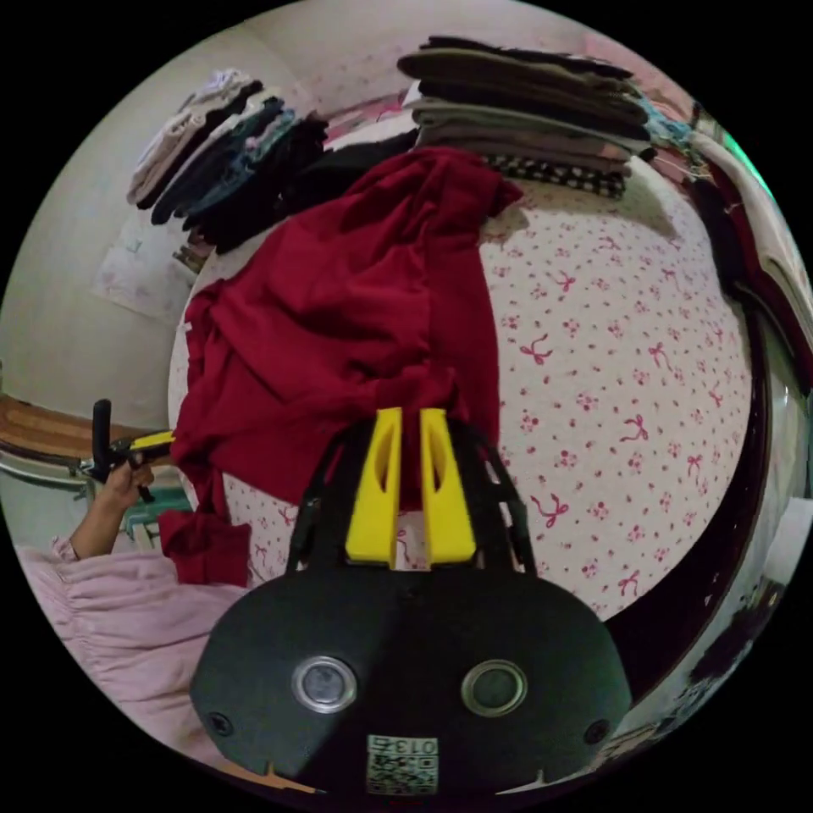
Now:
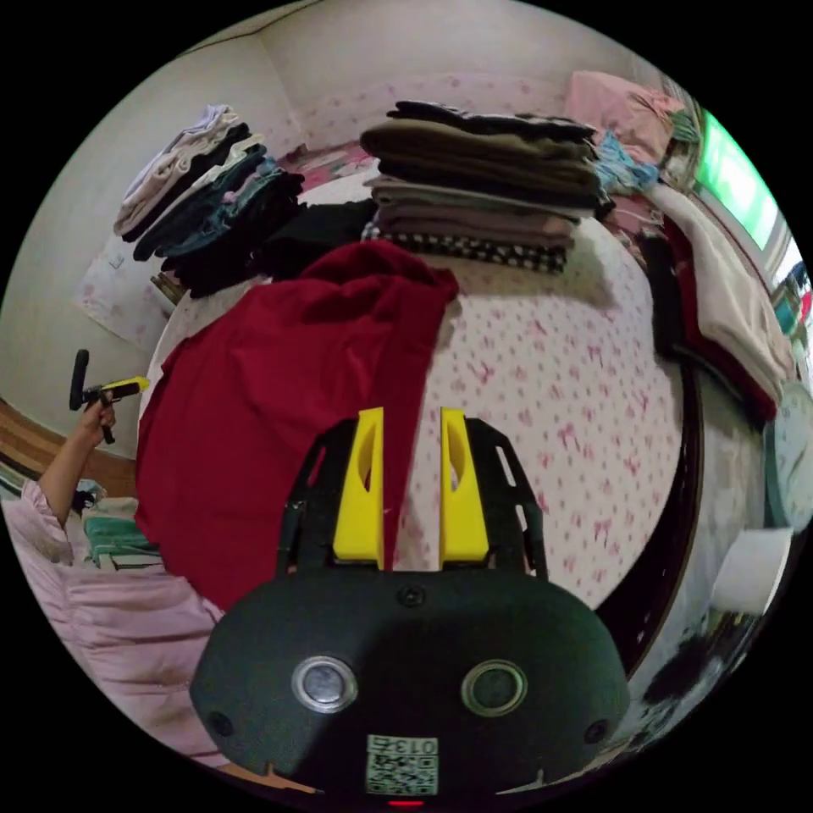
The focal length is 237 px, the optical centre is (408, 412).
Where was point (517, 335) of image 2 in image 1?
[592, 248]
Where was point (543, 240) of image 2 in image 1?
[600, 163]
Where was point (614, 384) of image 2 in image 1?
[691, 310]
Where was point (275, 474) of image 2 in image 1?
[319, 404]
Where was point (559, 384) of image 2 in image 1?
[642, 300]
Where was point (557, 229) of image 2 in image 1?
[614, 154]
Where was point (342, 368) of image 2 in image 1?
[398, 279]
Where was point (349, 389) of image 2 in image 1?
[408, 298]
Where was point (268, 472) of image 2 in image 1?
[310, 403]
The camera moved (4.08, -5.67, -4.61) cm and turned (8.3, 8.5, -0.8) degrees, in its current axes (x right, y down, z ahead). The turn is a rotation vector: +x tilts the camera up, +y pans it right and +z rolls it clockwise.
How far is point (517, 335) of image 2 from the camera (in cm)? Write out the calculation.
Same point in image 1: (592, 248)
Lens distortion: too large to triangulate
Depth ~ 29.4 cm
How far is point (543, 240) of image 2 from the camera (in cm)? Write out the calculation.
Same point in image 1: (600, 163)
Lens distortion: too large to triangulate
Depth ~ 28.1 cm
